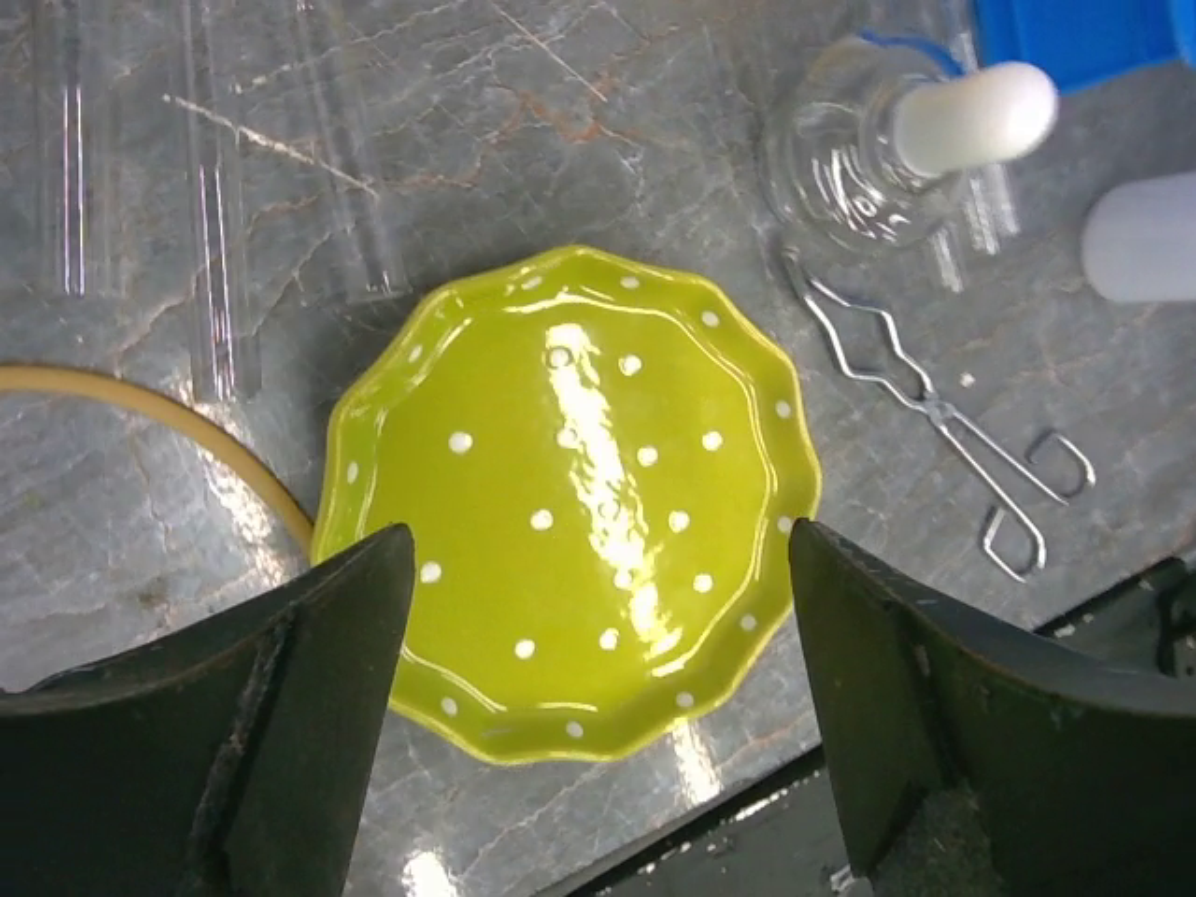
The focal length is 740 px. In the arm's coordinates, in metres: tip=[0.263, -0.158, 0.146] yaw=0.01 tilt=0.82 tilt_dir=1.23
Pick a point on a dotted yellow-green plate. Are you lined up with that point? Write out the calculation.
Dotted yellow-green plate: at (580, 428)
Where the gripper would land if it went straight down: (485, 463)
Error right in the picture ≈ 0.036 m
Error up in the picture ≈ 0.011 m
Picture right, in the arm's axes = (cos(yaw), sin(yaw)) = (cos(0.01), sin(0.01)) = (1.000, 0.010)
Picture up, in the arm's axes = (-sin(yaw), cos(yaw)) = (-0.010, 1.000)
Move = error right × picture right + error up × picture up = 0.036 × (1.000, 0.010) + 0.011 × (-0.010, 1.000) = (0.036, 0.011) m
New position = tip + move = (0.263, -0.158) + (0.036, 0.011) = (0.299, -0.147) m
Length of the move = √(0.036² + 0.011²) = 0.038 m
Lined up (within 0.02 m)? 0.038 ≥ 0.02, so no
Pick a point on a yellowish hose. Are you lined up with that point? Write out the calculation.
Yellowish hose: at (19, 378)
Where the gripper would land if it went straight down: (485, 463)
Error right in the picture ≈ -0.141 m
Error up in the picture ≈ 0.033 m
Picture right, in the arm's axes = (cos(yaw), sin(yaw)) = (cos(0.01), sin(0.01)) = (1.000, 0.010)
Picture up, in the arm's axes = (-sin(yaw), cos(yaw)) = (-0.010, 1.000)
Move = error right × picture right + error up × picture up = -0.141 × (1.000, 0.010) + 0.033 × (-0.010, 1.000) = (-0.141, 0.032) m
New position = tip + move = (0.263, -0.158) + (-0.141, 0.032) = (0.122, -0.126) m
Length of the move = √((-0.141)² + 0.032²) = 0.145 m
Lined up (within 0.02 m)? 0.145 ≥ 0.02, so no
